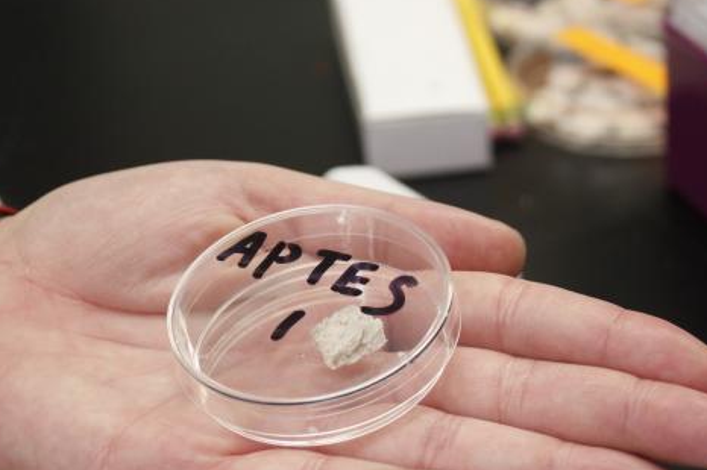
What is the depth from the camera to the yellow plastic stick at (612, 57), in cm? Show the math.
Edges: (560, 30), (668, 83)
Actual size across the view ≈ 3.7 cm
Size in pixels = √((668 - 560)² + (83 - 30)²) = 120 px
Focal length ≈ 2020 px
Depth = focal length × actual size / size in pixels = 2020 × 3.7 / 120 = 62.3 cm
